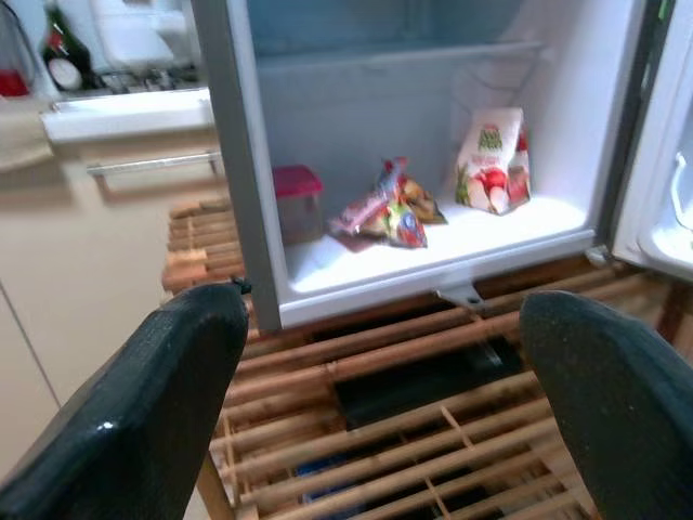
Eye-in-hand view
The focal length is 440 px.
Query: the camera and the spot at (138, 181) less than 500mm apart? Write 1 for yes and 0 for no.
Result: 0
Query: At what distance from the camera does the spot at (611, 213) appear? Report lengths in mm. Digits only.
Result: 493
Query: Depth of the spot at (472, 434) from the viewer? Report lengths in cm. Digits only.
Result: 54.7
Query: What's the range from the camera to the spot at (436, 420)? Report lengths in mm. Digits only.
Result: 564
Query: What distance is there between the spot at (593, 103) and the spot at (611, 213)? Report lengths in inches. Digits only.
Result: 4.9
